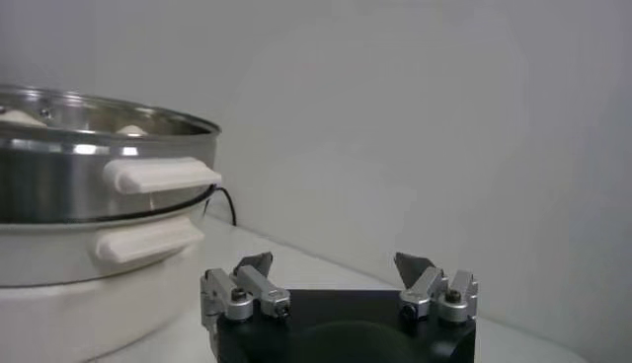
**Question:** nearer the camera? the spot at pixel x=300, y=97 or the spot at pixel x=439, y=76
**Answer:** The spot at pixel x=439, y=76

**Question:** What's the camera's distance to the spot at pixel x=215, y=176? (Unit: cm)
**Answer:** 29.9 centimetres

**Question:** how far the spot at pixel x=38, y=84 from the spot at pixel x=215, y=176
(Unit: cm)
**Answer:** 89.2 centimetres

**Question:** Who's farther from the camera here, the spot at pixel x=79, y=96 or the spot at pixel x=38, y=84?
**Answer:** The spot at pixel x=38, y=84

